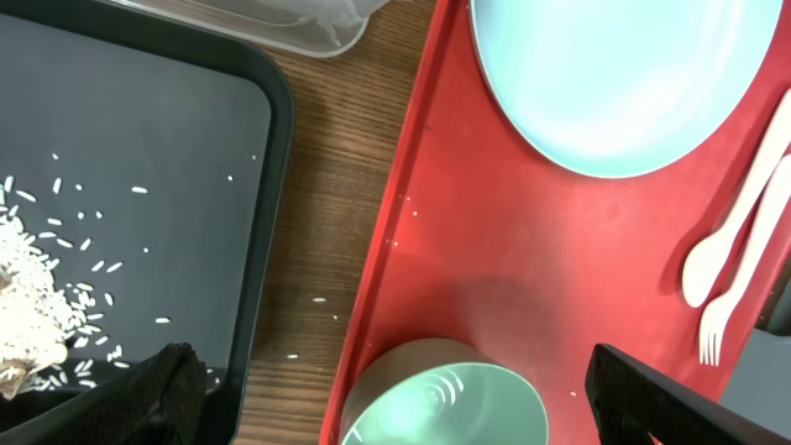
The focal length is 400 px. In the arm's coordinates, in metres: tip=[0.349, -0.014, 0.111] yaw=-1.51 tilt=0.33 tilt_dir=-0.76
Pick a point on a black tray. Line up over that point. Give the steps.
Black tray: at (143, 97)
Going straight down, the gripper lands at: (337, 235)
Error right in the picture: about -0.084 m
Error up in the picture: about 0.068 m
Picture right, in the arm's axes = (cos(yaw), sin(yaw)) = (cos(-1.51), sin(-1.51)) = (0.061, -0.998)
Picture up, in the arm's axes = (-sin(yaw), cos(yaw)) = (0.998, 0.061)
Move = error right * picture right + error up * picture up = -0.084 * (0.061, -0.998) + 0.068 * (0.998, 0.061) = (0.063, 0.088) m
Goal = tip + move = (0.349, -0.014) + (0.063, 0.088) = (0.412, 0.074) m
Length of the move = sqrt(0.063^2 + 0.088^2) = 0.108 m
Lined up already (within 0.02 m)? 0.108 >= 0.02, so no
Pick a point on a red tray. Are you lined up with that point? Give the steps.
Red tray: at (525, 257)
Going straight down, the gripper lands at: (337, 235)
Error right in the picture: about 0.113 m
Error up in the picture: about -0.021 m
Picture right, in the arm's axes = (cos(yaw), sin(yaw)) = (cos(-1.51), sin(-1.51)) = (0.061, -0.998)
Picture up, in the arm's axes = (-sin(yaw), cos(yaw)) = (0.998, 0.061)
Move = error right * picture right + error up * picture up = 0.113 * (0.061, -0.998) + (-0.021) * (0.998, 0.061) = (-0.014, -0.114) m
Goal = tip + move = (0.349, -0.014) + (-0.014, -0.114) = (0.335, -0.128) m
Length of the move = sqrt((-0.014)^2 + (-0.114)^2) = 0.115 m
Lined up (within 0.02 m)? 0.115 >= 0.02, so no
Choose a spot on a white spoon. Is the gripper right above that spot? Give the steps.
White spoon: at (707, 257)
Going straight down, the gripper lands at: (337, 235)
Error right in the picture: about 0.245 m
Error up in the picture: about -0.027 m
Picture right, in the arm's axes = (cos(yaw), sin(yaw)) = (cos(-1.51), sin(-1.51)) = (0.061, -0.998)
Picture up, in the arm's axes = (-sin(yaw), cos(yaw)) = (0.998, 0.061)
Move = error right * picture right + error up * picture up = 0.245 * (0.061, -0.998) + (-0.027) * (0.998, 0.061) = (-0.012, -0.246) m
Goal = tip + move = (0.349, -0.014) + (-0.012, -0.246) = (0.337, -0.260) m
Length of the move = sqrt((-0.012)^2 + (-0.246)^2) = 0.246 m
Lined up (within 0.02 m)? 0.246 >= 0.02, so no
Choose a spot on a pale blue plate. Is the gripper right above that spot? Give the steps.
Pale blue plate: at (619, 74)
Going straight down, the gripper lands at: (337, 235)
Error right in the picture: about 0.160 m
Error up in the picture: about 0.086 m
Picture right, in the arm's axes = (cos(yaw), sin(yaw)) = (cos(-1.51), sin(-1.51)) = (0.061, -0.998)
Picture up, in the arm's axes = (-sin(yaw), cos(yaw)) = (0.998, 0.061)
Move = error right * picture right + error up * picture up = 0.160 * (0.061, -0.998) + 0.086 * (0.998, 0.061) = (0.096, -0.154) m
Goal = tip + move = (0.349, -0.014) + (0.096, -0.154) = (0.445, -0.168) m
Length of the move = sqrt(0.096^2 + (-0.154)^2) = 0.181 m
Lined up (within 0.02 m)? 0.181 >= 0.02, so no
